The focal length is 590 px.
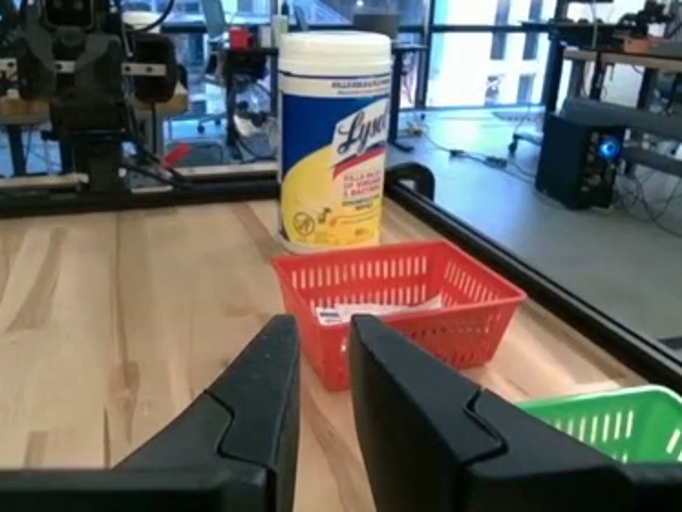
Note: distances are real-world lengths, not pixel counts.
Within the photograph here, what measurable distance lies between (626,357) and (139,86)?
466mm

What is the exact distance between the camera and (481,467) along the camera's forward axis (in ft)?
0.21

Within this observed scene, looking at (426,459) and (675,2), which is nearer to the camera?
(426,459)

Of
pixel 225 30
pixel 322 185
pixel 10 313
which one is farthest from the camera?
pixel 225 30

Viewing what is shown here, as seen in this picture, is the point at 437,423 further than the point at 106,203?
No

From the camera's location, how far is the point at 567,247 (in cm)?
296.2

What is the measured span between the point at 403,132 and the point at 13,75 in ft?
15.17

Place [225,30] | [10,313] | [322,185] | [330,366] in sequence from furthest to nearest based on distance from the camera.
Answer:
[225,30] → [322,185] → [10,313] → [330,366]

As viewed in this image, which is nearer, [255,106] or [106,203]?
[106,203]

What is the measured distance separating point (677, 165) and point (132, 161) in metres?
3.38

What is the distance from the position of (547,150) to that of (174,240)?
343.1cm

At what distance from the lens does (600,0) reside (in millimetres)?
3736

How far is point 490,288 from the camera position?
0.45 meters

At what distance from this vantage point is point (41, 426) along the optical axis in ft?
1.13

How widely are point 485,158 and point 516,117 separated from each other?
42.07 inches

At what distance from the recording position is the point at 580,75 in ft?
12.66

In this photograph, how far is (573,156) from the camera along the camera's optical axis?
351.0 cm

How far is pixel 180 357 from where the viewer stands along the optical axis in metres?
0.42

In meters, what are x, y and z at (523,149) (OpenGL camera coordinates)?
(1.342, 0.797, -4.574)

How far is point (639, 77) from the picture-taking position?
3710 mm

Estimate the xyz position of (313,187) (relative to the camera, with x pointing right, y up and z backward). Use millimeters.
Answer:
(-28, 65, -568)

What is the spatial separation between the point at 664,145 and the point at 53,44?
3.83 meters

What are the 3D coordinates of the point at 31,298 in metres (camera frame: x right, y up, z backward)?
(-0.267, -0.037, -0.491)
